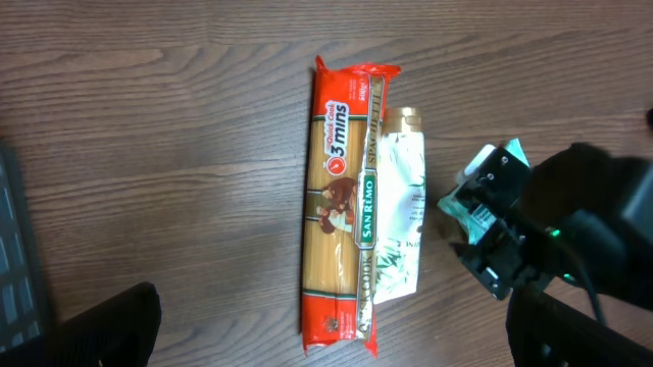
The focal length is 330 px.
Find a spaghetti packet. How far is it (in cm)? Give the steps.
Pixel: (350, 87)
Endpoints: (336, 341), (358, 65)
Size in the image = sqrt((358 - 336)^2 + (341 - 65)^2) = 277 px
Real size ≈ 28.3 cm
Distance from the camera = focal length * real size / size in the image = 330 * 28.3 / 277 = 33.7 cm
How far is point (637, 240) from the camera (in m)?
0.18
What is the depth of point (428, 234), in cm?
40.2
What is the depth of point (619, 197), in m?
0.17
